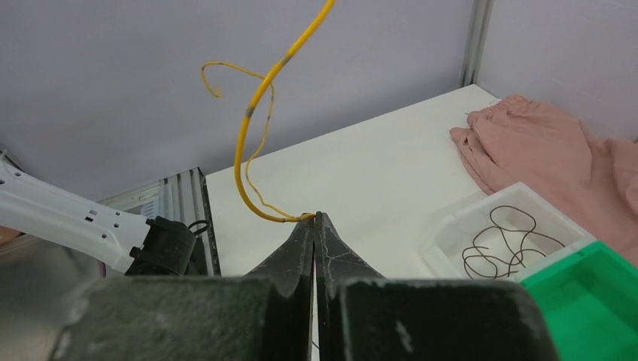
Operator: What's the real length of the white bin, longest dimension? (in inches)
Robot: 7.6 inches
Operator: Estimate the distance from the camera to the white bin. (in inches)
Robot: 17.6 inches
